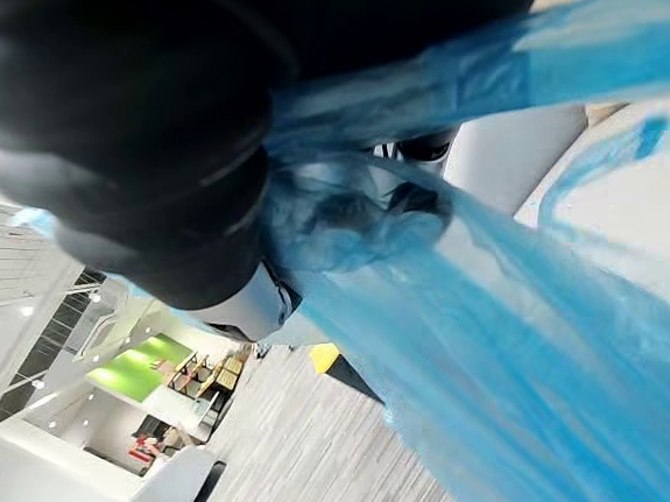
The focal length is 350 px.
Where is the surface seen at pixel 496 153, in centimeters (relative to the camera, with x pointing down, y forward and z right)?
(-19.5, 72.0, 32.3)

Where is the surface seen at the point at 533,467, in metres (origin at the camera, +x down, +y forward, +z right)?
(0.091, 0.142, 0.083)

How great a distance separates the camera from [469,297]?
0.14 meters

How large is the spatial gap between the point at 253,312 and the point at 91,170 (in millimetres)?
52

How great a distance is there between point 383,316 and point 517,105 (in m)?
0.08

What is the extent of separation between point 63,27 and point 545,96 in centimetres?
8.7

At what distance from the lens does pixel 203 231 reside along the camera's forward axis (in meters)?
0.06

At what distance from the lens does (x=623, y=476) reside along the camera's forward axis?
0.10 m

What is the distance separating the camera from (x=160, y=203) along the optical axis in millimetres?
51

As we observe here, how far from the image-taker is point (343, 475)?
1.44 metres

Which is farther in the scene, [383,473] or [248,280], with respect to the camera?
[383,473]

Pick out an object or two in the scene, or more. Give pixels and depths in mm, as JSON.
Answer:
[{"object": "blue bag", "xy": [498, 366], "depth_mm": 144}]

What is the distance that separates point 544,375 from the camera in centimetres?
14.4

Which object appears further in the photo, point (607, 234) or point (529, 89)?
point (607, 234)

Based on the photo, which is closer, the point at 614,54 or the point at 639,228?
the point at 614,54

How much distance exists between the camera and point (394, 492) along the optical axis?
42.73 inches

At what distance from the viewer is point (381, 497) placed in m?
1.12
